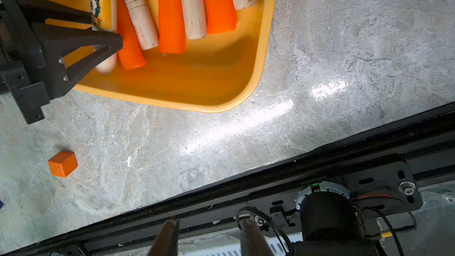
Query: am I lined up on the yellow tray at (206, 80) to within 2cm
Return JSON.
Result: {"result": true}
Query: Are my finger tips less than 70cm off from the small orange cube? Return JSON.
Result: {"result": true}
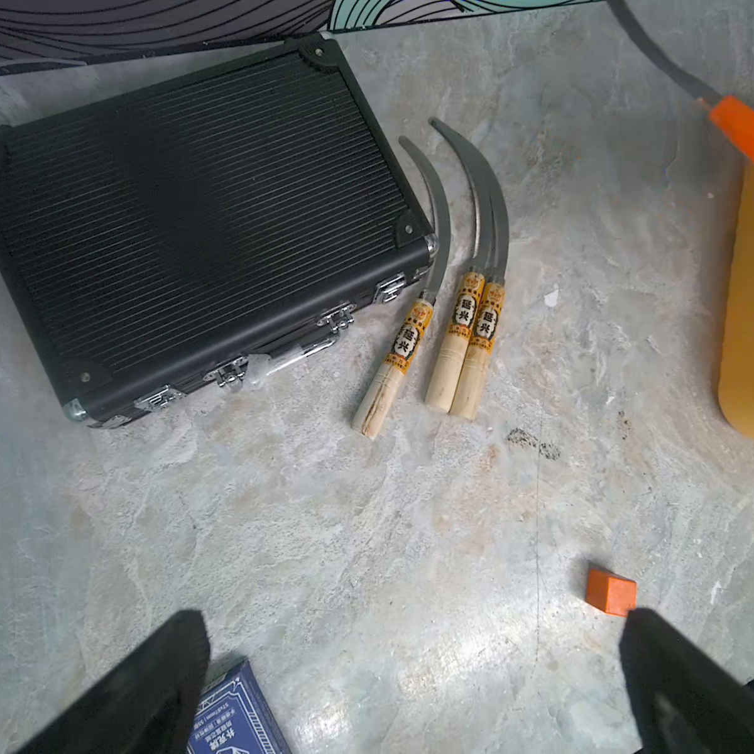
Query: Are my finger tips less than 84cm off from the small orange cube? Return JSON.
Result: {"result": true}
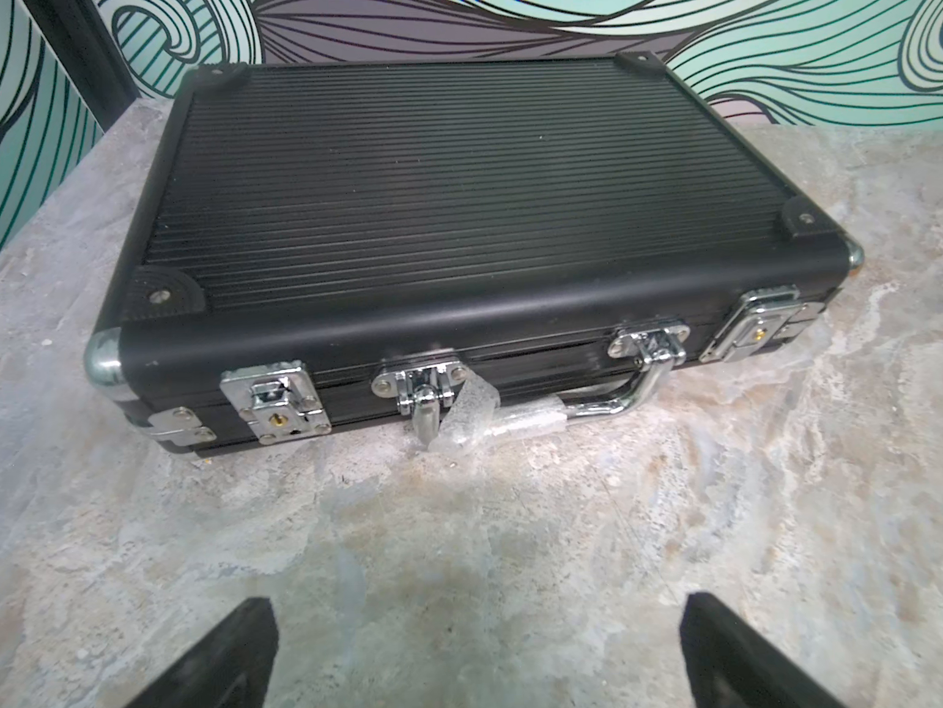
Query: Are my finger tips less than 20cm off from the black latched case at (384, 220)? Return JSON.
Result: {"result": true}
